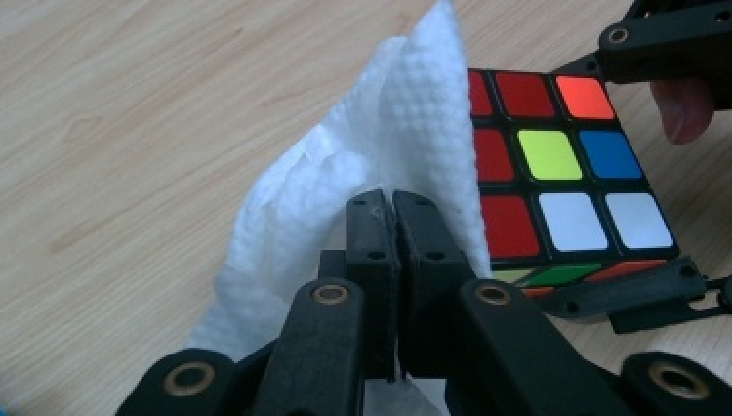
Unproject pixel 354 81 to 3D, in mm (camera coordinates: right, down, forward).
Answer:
(-6, -65, 219)

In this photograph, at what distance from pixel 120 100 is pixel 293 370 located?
0.731ft

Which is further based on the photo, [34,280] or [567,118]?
[34,280]

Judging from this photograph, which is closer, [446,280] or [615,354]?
[446,280]

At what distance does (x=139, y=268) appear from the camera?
173mm

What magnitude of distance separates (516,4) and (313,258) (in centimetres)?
20.5

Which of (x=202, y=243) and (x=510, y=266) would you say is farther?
(x=202, y=243)

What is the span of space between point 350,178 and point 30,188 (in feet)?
0.583

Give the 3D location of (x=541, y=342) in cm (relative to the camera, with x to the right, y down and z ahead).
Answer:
(2.3, 1.7, 5.5)

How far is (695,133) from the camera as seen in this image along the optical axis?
0.133m

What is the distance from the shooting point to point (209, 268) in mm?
172

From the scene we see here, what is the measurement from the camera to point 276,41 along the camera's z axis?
0.236 meters

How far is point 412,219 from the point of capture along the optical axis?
0.278 ft

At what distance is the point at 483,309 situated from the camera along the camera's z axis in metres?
0.062

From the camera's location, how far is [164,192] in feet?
0.628

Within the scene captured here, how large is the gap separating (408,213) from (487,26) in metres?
0.187

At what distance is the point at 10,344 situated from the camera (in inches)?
6.29

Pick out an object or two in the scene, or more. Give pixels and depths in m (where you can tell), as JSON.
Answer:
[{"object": "white textured tissue", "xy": [373, 145]}, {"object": "cube", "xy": [557, 174], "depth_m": 0.104}]
